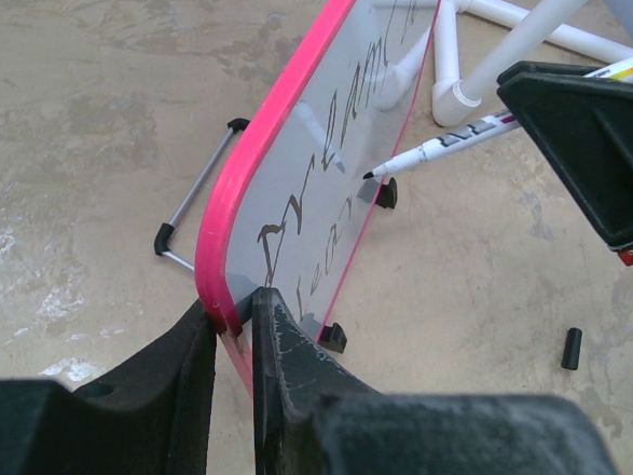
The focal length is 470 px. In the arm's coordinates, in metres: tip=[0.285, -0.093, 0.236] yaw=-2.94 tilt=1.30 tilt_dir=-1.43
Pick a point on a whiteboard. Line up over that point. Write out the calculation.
Whiteboard: pixel (289, 205)
Where the gripper would land: (242, 296)
Error right in the picture ≈ 0.011 m
Error up in the picture ≈ 0.025 m
Picture right, in the arm's axes = (cos(yaw), sin(yaw)) = (cos(-2.94), sin(-2.94)) = (-0.980, -0.200)
Picture up, in the arm's axes = (-sin(yaw), cos(yaw)) = (0.200, -0.980)
Move = error right × picture right + error up × picture up = 0.011 × (-0.980, -0.200) + 0.025 × (0.200, -0.980) = (-0.006, -0.027) m
Target = tip + move = (0.285, -0.093) + (-0.006, -0.027) = (0.279, -0.120) m
Distance to move = √((-0.006)² + (-0.027)²) = 0.028 m
Lined up to begin with (within 0.02 m)? 0.028 ≥ 0.02, so no
